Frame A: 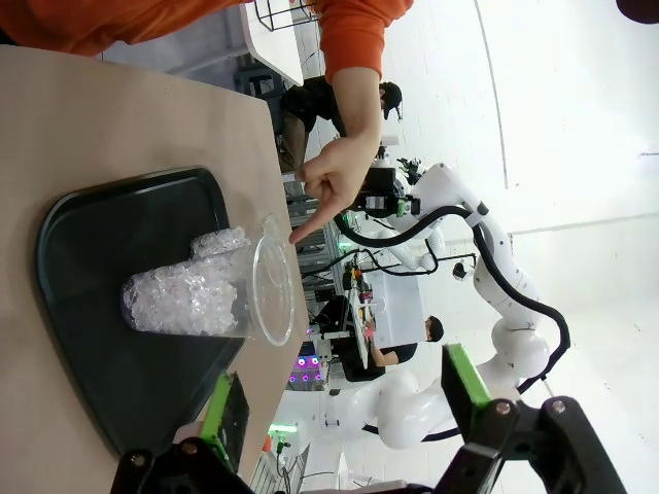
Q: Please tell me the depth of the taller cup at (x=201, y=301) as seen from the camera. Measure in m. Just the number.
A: 0.28
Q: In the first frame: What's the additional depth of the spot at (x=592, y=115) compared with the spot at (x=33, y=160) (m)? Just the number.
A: 3.15
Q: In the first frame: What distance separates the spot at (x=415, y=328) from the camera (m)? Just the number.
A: 2.58
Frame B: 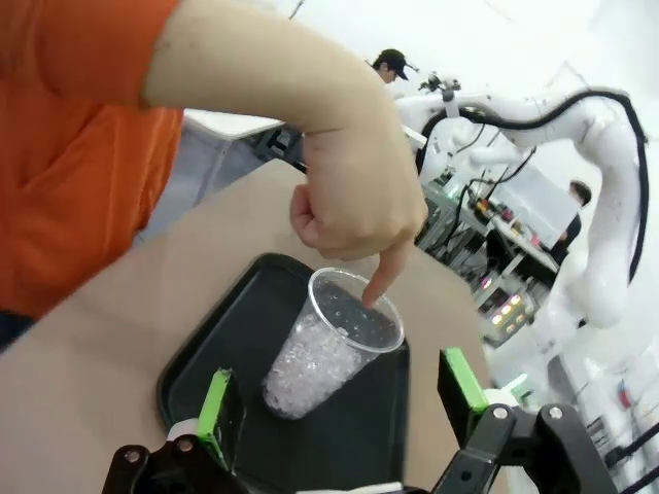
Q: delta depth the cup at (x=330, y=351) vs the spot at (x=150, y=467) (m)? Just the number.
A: 0.21
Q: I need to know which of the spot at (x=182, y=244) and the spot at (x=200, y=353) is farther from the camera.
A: spot at (x=182, y=244)
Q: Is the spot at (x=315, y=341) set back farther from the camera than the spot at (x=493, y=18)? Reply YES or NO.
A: NO
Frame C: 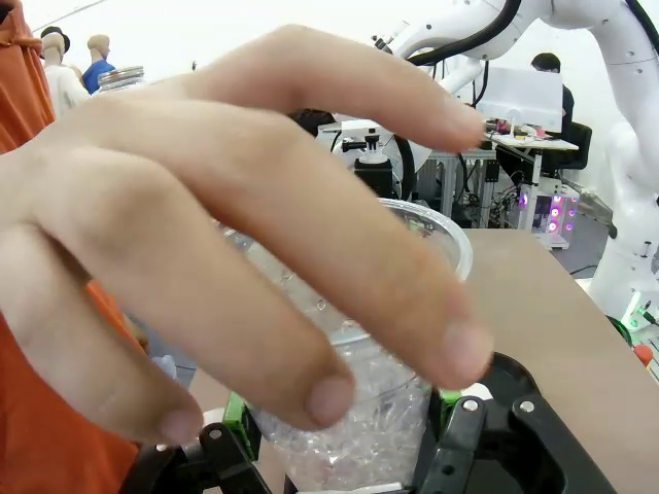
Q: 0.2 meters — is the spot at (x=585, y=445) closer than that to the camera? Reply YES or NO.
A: NO
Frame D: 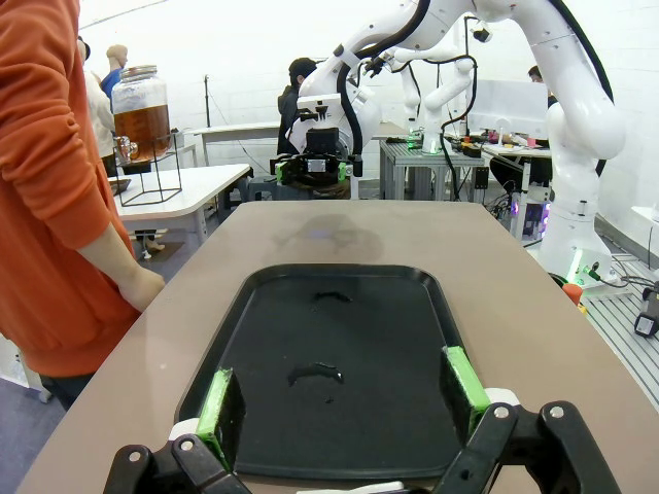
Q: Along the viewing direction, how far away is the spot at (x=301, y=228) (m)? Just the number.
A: 0.72
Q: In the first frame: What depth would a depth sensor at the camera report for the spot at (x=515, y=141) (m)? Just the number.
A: 3.64
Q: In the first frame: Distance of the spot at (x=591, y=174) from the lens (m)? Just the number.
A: 3.57
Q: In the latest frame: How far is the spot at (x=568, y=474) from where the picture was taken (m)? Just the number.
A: 0.07
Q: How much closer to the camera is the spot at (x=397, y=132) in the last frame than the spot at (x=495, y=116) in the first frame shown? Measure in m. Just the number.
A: 0.48
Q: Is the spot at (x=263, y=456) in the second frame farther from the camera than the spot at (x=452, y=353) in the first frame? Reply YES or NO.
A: YES
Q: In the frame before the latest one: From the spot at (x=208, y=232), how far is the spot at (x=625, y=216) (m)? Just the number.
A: 0.76
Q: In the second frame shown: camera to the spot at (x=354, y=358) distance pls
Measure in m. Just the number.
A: 0.29
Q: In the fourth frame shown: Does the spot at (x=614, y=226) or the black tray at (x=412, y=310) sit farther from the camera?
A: spot at (x=614, y=226)
